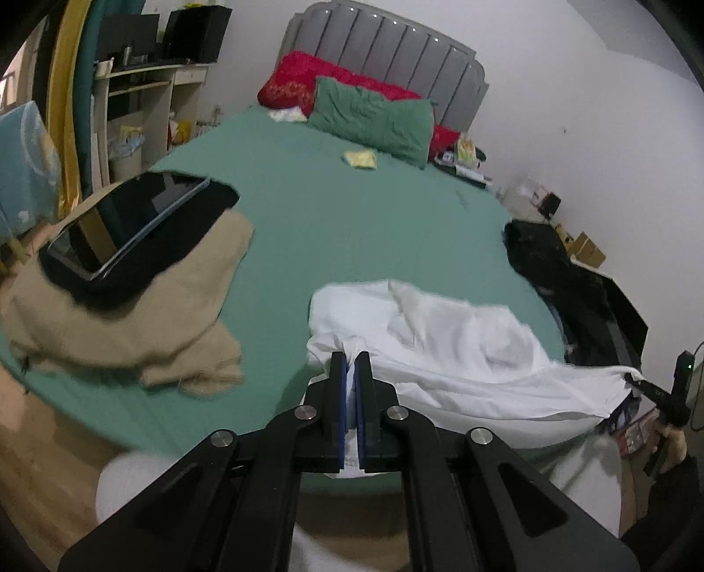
Input: What depth would a depth sensor at the camera report for point (440, 256) in inches? Digits only.
Output: 24.0
Input: Next, the distance between the bed at (353, 229) and point (204, 347). Give it in inches. Digits only.
Output: 15.6
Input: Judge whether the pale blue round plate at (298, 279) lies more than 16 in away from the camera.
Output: no pale blue round plate in view
Input: what's the real distance point (326, 129) to point (407, 445)
Give it in inches. Digits only.
Output: 53.5
